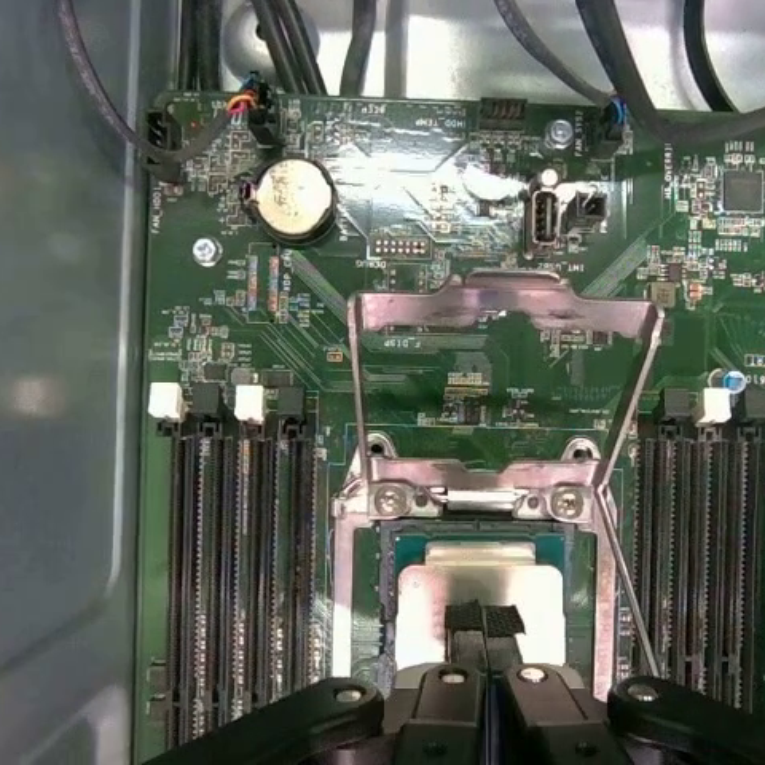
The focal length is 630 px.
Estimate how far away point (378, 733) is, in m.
0.099
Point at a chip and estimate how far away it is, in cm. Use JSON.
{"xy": [743, 184], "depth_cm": 17.5}
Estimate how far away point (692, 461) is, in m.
0.171
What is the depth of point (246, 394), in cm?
15.2
